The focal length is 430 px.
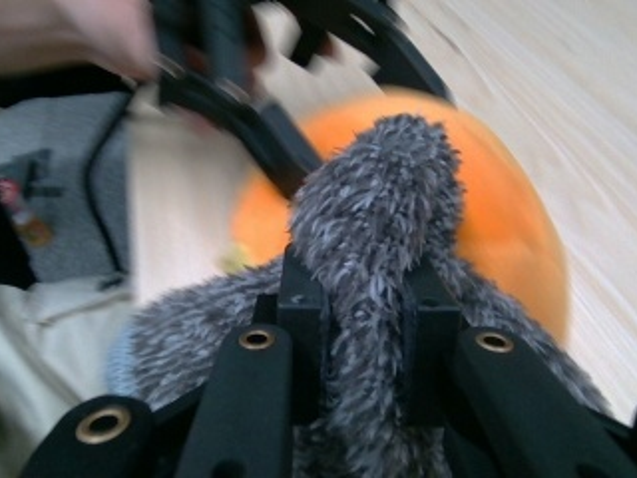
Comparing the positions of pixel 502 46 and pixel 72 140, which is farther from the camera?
pixel 72 140

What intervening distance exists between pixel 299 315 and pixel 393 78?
149 mm

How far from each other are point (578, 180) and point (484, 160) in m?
0.161

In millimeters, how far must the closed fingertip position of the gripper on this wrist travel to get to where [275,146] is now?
53

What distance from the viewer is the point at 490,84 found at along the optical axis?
31.7 centimetres

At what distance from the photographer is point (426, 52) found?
1.140 ft

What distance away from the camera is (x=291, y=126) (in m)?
0.145

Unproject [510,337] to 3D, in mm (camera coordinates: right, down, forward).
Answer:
(31, 16, 70)

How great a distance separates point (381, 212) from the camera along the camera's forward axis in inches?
3.31

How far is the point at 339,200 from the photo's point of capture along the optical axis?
0.287 feet

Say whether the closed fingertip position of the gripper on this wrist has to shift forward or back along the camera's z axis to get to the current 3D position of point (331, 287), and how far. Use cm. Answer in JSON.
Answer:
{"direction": "back", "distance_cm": 3.1}

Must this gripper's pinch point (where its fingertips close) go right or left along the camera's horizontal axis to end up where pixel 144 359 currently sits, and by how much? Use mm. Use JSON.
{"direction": "left", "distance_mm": 41}

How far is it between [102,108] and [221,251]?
155.3 cm

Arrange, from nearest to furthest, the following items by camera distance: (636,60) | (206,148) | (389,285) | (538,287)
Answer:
(389,285)
(538,287)
(206,148)
(636,60)

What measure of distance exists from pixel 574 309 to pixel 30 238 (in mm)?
1275

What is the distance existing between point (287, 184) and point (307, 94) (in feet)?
0.659

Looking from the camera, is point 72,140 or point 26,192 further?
point 72,140

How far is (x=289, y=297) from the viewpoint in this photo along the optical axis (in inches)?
3.00

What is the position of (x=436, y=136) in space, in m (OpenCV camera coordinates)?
(0.028, -0.024, 0.103)

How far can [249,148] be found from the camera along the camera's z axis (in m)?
0.151

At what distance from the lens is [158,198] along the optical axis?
0.263m

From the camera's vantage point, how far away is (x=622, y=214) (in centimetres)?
23.8

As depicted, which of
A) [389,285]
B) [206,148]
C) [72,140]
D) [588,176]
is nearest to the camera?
[389,285]

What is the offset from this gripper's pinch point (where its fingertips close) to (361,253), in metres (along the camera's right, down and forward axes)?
(0.002, -0.004, -0.031)

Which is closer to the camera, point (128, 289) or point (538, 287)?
point (538, 287)

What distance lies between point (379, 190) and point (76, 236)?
4.169 feet

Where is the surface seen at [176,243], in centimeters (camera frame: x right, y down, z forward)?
(-8.0, 0.3, 24.1)
